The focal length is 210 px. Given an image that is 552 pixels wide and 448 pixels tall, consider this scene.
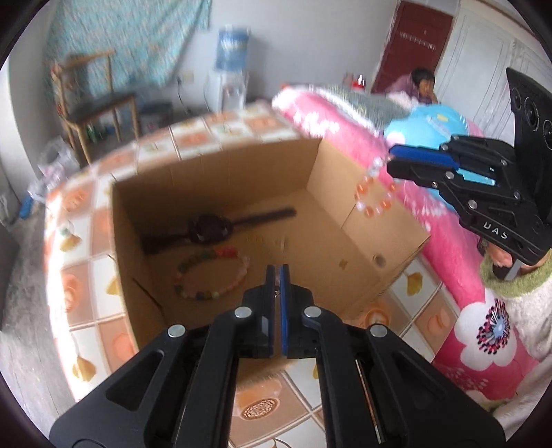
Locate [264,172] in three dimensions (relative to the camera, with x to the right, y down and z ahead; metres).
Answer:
(-0.019, -0.067, 0.296)

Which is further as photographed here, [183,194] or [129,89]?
[129,89]

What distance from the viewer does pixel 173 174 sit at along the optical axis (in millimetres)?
216

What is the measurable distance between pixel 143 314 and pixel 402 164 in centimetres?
22.7

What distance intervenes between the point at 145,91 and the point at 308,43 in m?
1.589

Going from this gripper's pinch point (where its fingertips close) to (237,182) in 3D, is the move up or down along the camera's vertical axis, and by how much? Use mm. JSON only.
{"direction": "up", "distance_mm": 86}

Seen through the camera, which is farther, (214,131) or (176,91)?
(176,91)

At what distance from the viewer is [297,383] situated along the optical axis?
0.595 ft

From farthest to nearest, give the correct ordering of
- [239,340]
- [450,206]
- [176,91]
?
1. [176,91]
2. [450,206]
3. [239,340]

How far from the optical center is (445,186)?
4.15 inches

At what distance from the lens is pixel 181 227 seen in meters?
0.276

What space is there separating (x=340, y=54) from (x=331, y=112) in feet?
6.781

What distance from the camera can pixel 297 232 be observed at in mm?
314

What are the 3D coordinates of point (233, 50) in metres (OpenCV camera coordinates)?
(-0.333, -1.260, 1.175)

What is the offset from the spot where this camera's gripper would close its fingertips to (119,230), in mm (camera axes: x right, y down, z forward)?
(-145, -25, 24)

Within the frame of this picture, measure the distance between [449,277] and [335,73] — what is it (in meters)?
2.520

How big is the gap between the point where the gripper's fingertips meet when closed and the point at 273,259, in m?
0.148

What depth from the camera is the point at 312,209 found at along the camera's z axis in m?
0.352

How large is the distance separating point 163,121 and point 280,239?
132.1 cm

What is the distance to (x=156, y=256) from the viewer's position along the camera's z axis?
241 millimetres

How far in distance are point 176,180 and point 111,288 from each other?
6.59 inches

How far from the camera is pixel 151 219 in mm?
238

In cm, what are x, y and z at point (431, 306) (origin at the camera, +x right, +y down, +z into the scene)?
(25.4, 14.3, 26.1)

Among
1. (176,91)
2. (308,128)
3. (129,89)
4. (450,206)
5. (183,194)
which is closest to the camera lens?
(183,194)

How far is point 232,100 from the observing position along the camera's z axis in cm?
153.4

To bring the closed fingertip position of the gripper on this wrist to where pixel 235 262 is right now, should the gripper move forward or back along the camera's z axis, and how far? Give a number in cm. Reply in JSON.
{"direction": "forward", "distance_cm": 13.3}
